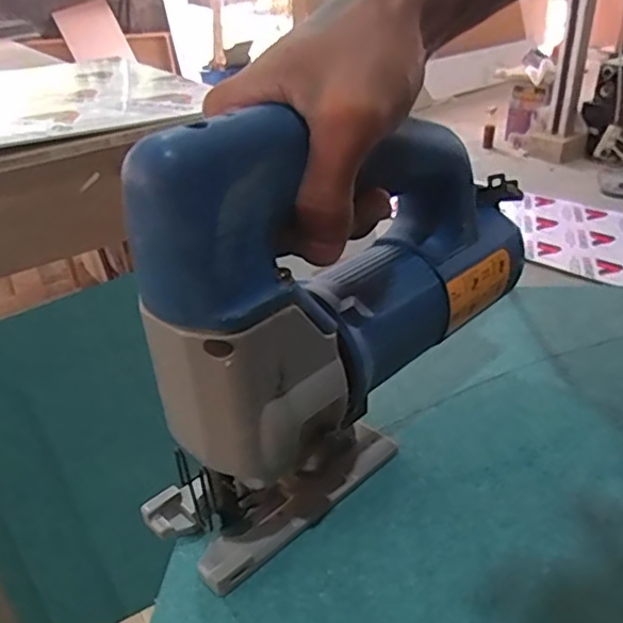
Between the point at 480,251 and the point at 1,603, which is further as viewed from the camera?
the point at 1,603

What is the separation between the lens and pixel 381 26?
0.251m

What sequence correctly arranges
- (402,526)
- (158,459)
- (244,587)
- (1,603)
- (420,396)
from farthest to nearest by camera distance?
(158,459)
(1,603)
(420,396)
(402,526)
(244,587)

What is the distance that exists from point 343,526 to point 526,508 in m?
0.097

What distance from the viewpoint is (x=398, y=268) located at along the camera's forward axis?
0.339 meters

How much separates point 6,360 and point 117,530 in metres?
0.358

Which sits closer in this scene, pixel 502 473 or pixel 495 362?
pixel 502 473

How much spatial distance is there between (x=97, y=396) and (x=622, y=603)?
3.161 feet

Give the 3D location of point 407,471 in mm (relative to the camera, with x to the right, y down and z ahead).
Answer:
(55, 91, 352)

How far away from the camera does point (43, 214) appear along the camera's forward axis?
102.8cm

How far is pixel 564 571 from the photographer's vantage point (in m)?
0.291

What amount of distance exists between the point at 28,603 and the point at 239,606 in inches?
35.32

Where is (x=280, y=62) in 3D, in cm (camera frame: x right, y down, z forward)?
(-1.3, -9.8, 25.1)

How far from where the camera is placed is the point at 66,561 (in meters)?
1.026

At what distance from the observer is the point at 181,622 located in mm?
273

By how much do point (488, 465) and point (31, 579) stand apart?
934 millimetres

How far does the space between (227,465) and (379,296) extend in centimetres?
11.6

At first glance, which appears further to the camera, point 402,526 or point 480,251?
point 480,251

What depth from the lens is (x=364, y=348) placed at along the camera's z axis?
304 mm

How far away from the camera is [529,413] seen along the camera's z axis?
1.281 feet

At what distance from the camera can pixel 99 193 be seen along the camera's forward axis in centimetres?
107.3

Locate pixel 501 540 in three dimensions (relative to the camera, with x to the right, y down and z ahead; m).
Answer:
(0.095, 0.115, 0.309)

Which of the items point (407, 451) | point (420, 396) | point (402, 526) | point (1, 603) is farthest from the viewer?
point (1, 603)
